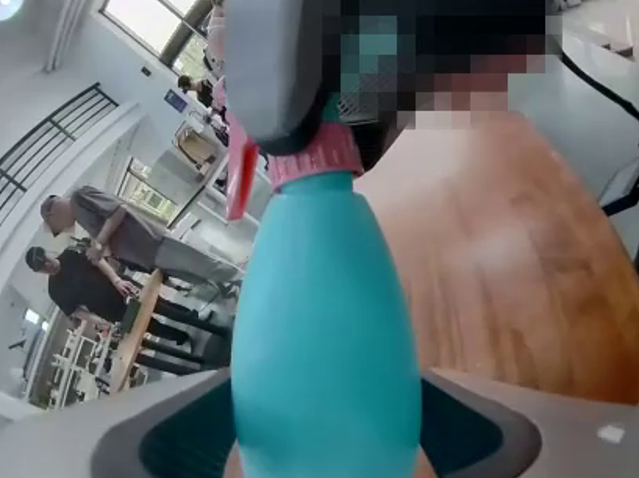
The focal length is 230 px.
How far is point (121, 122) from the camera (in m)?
3.172
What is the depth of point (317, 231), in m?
0.079
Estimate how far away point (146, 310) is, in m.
1.244
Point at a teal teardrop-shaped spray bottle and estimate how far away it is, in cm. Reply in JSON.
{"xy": [324, 372], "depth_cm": 7.2}
